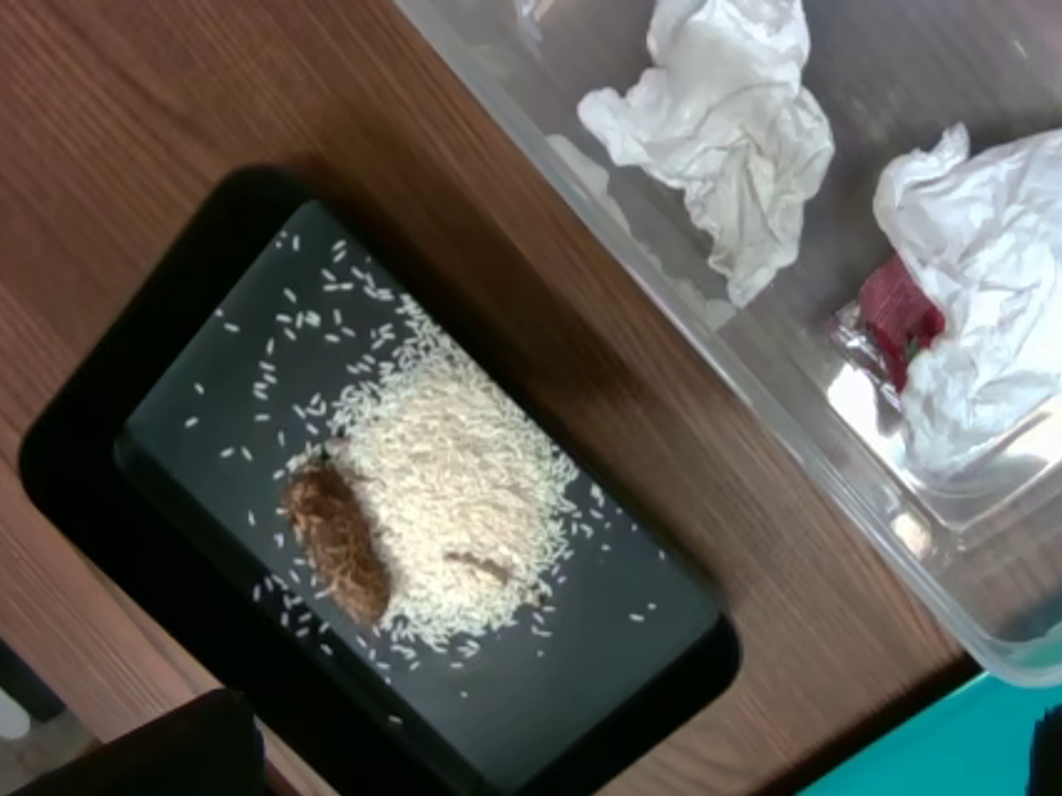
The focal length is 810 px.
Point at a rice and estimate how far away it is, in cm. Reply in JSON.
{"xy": [463, 498], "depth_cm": 34.8}
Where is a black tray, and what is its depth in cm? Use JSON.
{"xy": [100, 439], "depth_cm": 35.8}
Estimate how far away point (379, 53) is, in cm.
31.5
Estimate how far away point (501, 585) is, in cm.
35.8
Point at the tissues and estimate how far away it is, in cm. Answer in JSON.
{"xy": [710, 123], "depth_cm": 28.2}
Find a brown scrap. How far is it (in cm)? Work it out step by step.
Position in the image: (341, 548)
Edge pixels: (301, 468), (379, 615)
Size in the image = √((379 - 301)² + (615 - 468)²) = 166 px
Actual size ≈ 7.2 cm
Depth = focal length · actual size / size in the image = 810 · 7.2 / 166 = 35.1 cm
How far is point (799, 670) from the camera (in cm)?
35.3
